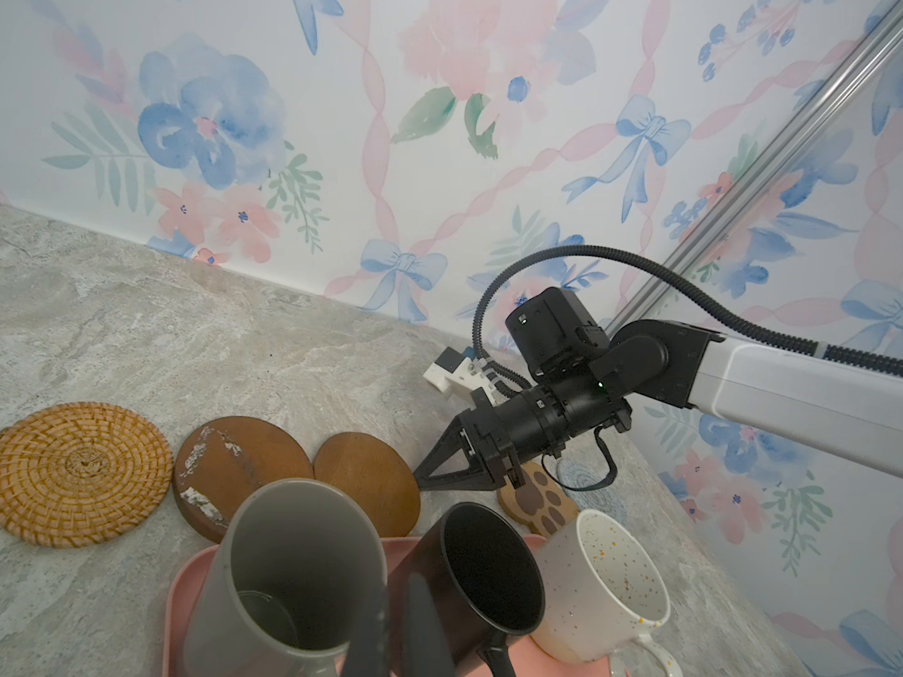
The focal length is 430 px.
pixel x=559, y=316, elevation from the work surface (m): 0.192
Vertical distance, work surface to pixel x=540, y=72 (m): 0.354
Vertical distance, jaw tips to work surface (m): 0.215
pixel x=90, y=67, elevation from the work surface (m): 0.143
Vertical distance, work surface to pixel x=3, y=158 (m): 0.032
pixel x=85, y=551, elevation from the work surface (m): 0.000
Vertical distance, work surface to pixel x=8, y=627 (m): 0.000
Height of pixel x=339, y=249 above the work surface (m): 0.058
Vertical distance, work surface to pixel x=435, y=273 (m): 0.073
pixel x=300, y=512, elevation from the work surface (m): 0.097
